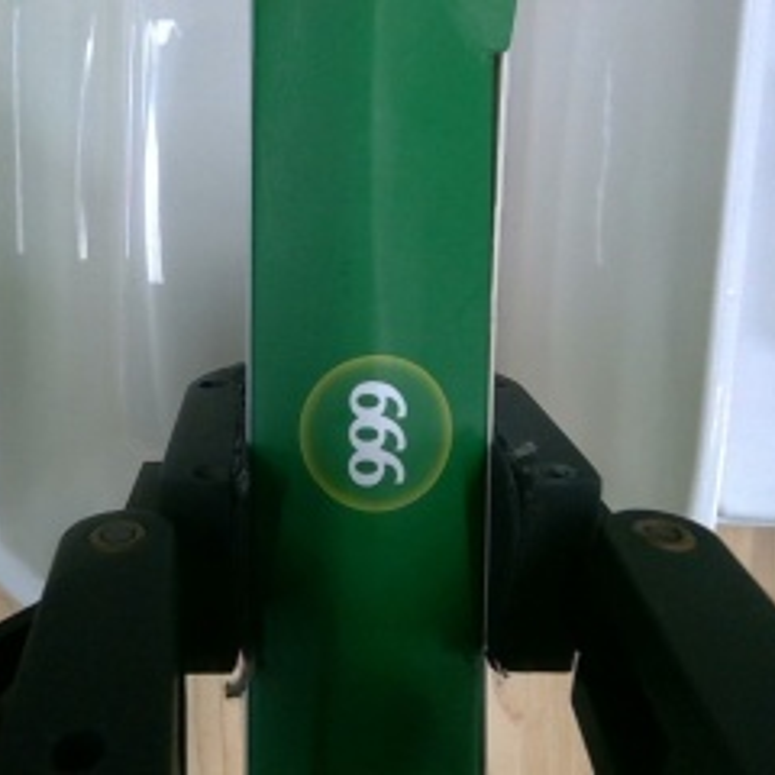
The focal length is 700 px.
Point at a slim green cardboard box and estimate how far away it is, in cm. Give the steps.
Pixel: (376, 69)
Edge pixels: (250, 385), (489, 389)
Size in pixels = √((489 - 250)² + (389 - 385)²) = 239 px
Real size ≈ 2.8 cm
Distance from the camera = focal length · real size / size in pixels = 700 · 2.8 / 239 = 8.2 cm
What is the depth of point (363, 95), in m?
0.078
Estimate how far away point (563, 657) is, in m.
0.081
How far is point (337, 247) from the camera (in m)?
0.080
